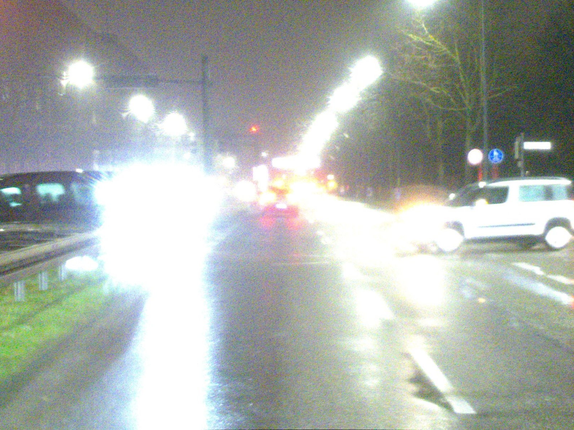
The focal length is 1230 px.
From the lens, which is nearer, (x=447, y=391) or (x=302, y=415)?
(x=302, y=415)

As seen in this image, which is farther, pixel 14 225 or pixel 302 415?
pixel 14 225

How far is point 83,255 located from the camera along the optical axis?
595 inches

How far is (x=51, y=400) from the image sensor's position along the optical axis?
9004 mm

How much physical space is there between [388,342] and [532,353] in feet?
4.91

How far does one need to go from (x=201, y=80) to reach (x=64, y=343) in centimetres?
3486

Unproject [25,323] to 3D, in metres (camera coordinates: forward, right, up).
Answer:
(11.76, -2.49, -1.03)

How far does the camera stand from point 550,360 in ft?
36.4

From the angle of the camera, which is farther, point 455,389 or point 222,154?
point 222,154

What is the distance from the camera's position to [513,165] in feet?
172

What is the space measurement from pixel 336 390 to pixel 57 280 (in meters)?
6.32

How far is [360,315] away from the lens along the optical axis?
14837 millimetres

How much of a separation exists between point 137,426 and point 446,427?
2020mm

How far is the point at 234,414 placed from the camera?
8.49 metres

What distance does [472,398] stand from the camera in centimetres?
928

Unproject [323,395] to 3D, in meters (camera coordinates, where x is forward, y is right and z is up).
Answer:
(9.30, 0.27, -1.36)

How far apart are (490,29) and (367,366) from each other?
47172 millimetres

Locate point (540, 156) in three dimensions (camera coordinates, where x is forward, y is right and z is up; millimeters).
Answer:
(45906, 9482, 2190)

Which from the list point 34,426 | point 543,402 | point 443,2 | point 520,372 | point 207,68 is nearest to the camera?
point 34,426

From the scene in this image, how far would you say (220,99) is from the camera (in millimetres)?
45426

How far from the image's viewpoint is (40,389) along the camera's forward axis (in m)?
9.37

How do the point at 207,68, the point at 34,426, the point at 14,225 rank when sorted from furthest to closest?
1. the point at 207,68
2. the point at 14,225
3. the point at 34,426

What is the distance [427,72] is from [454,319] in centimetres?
4302
